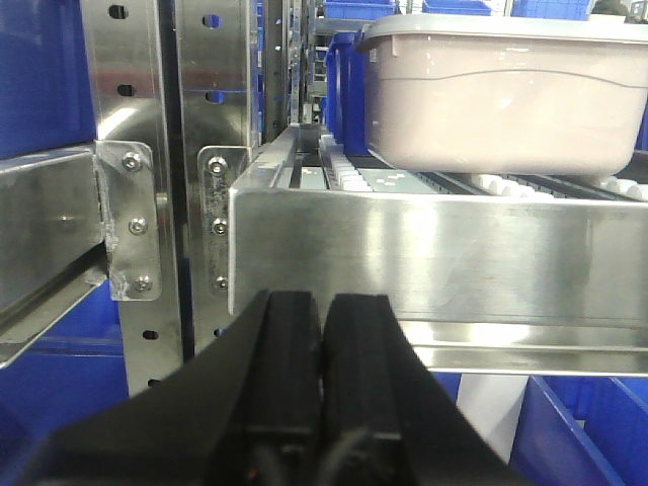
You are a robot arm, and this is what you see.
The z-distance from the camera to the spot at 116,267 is 38.3 cm.
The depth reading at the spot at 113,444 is 5.7 cm.
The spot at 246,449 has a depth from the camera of 7.0 cm.
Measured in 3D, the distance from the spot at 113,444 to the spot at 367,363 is 4.2 cm.
